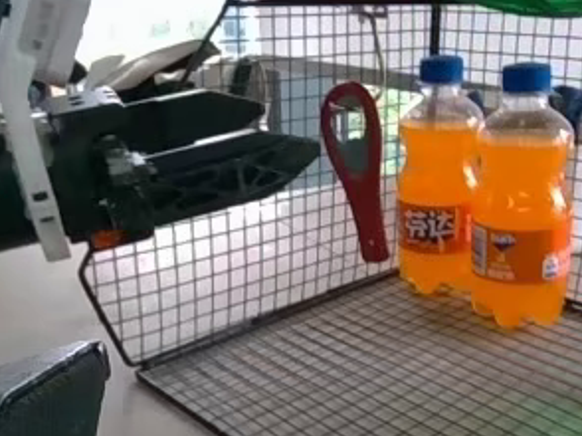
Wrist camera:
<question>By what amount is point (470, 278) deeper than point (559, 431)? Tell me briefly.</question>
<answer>15.3 centimeters, approximately.</answer>
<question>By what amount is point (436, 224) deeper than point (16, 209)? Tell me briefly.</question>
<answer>20.6 centimeters, approximately.</answer>
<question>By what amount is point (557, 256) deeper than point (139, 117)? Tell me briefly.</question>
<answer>11.6 centimeters, approximately.</answer>
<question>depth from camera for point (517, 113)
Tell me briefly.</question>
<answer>That's 46.3 centimeters.</answer>
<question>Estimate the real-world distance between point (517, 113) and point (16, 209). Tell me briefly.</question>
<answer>Best guess: 28.9 centimeters.</answer>
